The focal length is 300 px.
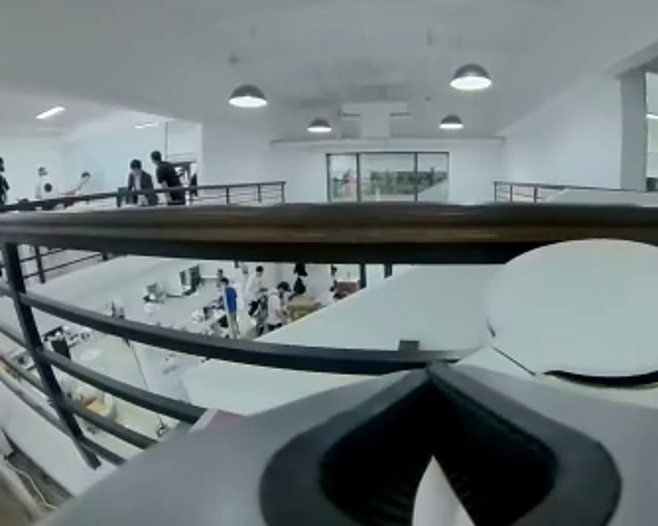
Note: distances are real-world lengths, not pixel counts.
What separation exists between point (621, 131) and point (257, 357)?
3.472 metres

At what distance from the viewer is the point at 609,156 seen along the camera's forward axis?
202.0 cm

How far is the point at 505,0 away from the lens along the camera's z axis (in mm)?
2293

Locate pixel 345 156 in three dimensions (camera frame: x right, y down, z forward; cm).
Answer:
(29.0, -226.5, 616.7)

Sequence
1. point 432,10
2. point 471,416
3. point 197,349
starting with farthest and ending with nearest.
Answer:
1. point 432,10
2. point 197,349
3. point 471,416

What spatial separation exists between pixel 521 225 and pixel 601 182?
3.366m

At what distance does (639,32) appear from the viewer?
103.9cm

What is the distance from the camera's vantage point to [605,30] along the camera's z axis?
1404 mm

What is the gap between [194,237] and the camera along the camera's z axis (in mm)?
442

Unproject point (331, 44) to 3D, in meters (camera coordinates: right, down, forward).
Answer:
(-0.140, -3.322, 3.926)

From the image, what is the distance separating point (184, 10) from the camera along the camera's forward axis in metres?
3.126

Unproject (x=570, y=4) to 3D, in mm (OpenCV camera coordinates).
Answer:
(2403, -2782, 1735)

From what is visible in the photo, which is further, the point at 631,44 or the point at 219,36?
the point at 219,36

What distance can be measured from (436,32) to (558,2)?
1730 mm

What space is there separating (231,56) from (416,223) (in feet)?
17.503

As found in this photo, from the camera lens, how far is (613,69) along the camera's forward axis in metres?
1.561

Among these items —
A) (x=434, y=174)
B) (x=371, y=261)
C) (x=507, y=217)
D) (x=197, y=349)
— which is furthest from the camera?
(x=434, y=174)

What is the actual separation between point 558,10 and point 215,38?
4.730 metres

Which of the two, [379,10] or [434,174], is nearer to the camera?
[379,10]

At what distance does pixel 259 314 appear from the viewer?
576.9 cm

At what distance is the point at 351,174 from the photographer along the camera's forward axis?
6.218 meters

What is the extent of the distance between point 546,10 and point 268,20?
12.296 ft
